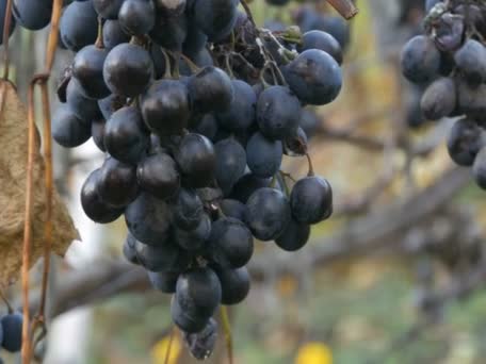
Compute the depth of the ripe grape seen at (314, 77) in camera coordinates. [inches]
Around 20.9in.
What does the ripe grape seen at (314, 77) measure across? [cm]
It's about 1.6cm across.
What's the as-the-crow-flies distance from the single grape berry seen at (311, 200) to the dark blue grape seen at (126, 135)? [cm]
My estimate is 6.9cm.
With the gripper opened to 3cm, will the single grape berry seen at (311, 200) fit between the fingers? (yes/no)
Yes.
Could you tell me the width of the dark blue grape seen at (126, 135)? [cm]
It measures about 1.6cm.
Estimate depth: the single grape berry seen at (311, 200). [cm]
53.3cm, roughly.
